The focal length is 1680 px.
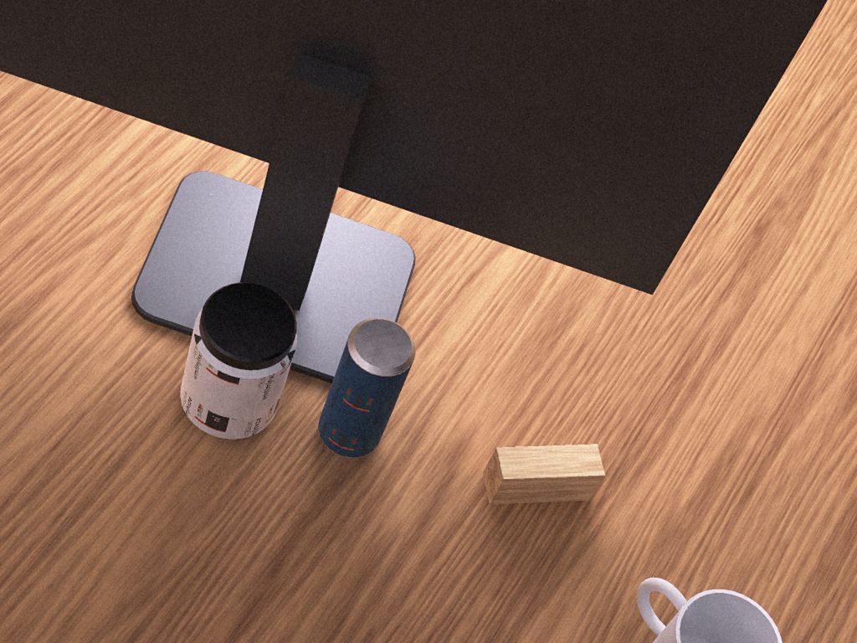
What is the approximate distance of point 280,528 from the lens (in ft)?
4.34

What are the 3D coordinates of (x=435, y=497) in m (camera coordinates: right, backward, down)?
(0.006, -1.371, 0.144)

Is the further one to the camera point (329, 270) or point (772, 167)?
point (772, 167)

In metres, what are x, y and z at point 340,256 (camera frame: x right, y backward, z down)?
(-0.077, -1.474, -0.057)

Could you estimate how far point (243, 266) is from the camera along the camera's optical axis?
1.40 m

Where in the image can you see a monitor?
(418, 131)

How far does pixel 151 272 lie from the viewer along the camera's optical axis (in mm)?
1418

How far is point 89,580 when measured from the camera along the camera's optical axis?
1.26 meters

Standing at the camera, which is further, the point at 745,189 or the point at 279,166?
the point at 745,189

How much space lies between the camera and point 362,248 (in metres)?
1.49

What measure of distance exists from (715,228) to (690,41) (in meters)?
0.50

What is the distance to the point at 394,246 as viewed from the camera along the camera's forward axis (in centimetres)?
149.5

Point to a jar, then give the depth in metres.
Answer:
[238,360], 1.263 metres

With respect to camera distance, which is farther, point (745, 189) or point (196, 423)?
point (745, 189)

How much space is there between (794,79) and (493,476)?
2.088 ft

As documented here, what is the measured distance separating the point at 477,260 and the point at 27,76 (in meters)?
0.43

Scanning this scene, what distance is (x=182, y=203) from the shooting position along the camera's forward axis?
4.810 feet

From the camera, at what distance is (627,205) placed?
1275 mm

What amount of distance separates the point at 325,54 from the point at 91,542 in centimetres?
40.9
